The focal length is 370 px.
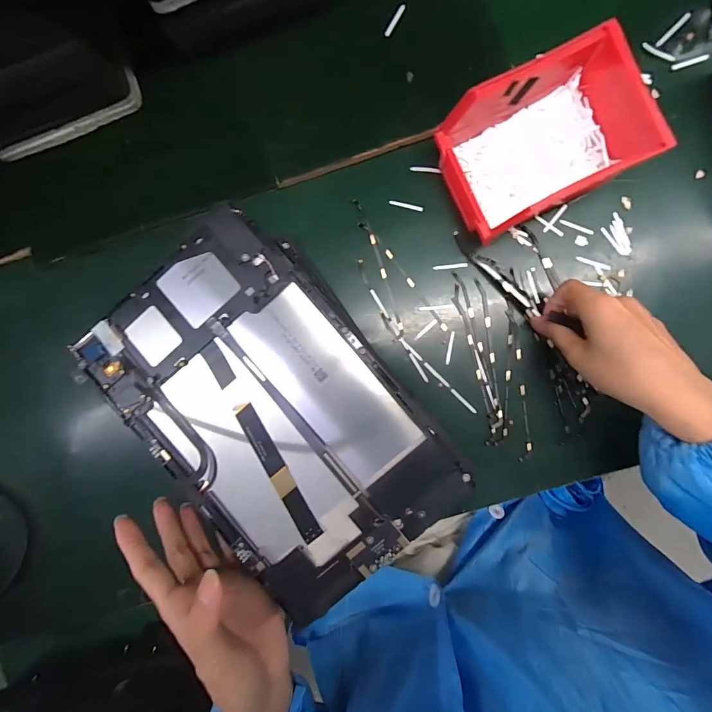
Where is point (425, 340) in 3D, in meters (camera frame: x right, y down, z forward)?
(0.067, -0.015, 0.356)

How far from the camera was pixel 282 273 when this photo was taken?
234mm

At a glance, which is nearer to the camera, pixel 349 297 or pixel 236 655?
pixel 236 655

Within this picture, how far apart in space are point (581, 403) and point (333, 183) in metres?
0.31

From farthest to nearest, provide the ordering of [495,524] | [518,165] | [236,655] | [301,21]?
[495,524]
[301,21]
[518,165]
[236,655]

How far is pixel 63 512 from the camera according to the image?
20.16 inches

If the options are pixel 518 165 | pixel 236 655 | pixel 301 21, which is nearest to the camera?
pixel 236 655

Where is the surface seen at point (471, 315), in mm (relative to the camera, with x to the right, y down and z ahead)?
(110, -38, 352)

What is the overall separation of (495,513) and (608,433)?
19.2 cm

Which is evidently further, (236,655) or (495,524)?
(495,524)

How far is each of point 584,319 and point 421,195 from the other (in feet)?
0.60

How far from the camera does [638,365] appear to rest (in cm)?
25.9

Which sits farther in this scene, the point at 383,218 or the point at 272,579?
the point at 383,218

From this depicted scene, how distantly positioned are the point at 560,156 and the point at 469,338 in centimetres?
17.4

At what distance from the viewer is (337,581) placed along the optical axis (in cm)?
23.9

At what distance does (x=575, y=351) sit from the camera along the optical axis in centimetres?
29.4

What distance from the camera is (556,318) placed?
0.31 m

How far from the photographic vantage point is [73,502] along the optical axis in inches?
20.80

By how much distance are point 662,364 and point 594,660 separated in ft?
0.68

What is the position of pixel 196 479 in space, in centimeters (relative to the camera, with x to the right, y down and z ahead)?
(-10.5, 8.1, 24.3)

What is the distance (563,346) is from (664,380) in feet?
0.23

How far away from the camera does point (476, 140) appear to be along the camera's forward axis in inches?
13.06

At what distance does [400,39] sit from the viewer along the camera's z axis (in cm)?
38.4
